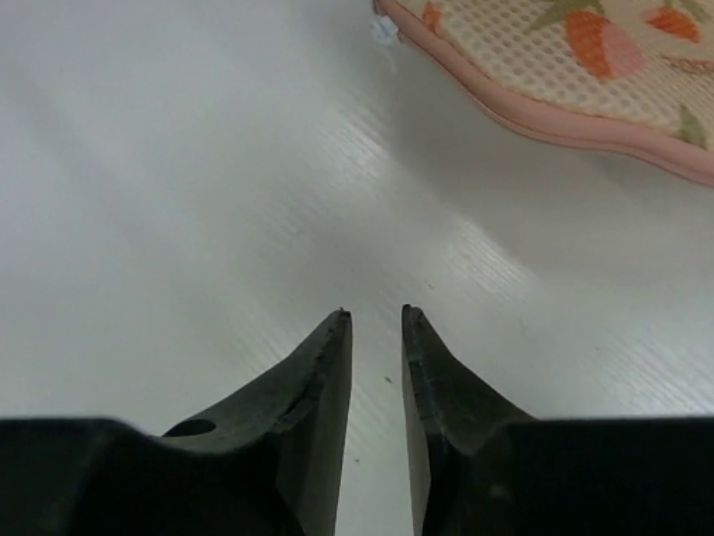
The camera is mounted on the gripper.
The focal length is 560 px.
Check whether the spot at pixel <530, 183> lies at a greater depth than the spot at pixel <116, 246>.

no

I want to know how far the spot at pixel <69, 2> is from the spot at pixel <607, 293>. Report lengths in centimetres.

31.3

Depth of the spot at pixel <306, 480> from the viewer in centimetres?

7.3

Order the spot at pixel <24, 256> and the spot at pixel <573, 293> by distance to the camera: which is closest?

spot at pixel <573, 293>

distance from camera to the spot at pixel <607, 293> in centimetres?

21.6

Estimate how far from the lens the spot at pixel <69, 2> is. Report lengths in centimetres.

30.8

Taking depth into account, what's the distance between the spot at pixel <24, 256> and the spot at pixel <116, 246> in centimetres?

5.3

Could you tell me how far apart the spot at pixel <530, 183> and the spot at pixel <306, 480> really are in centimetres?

18.7

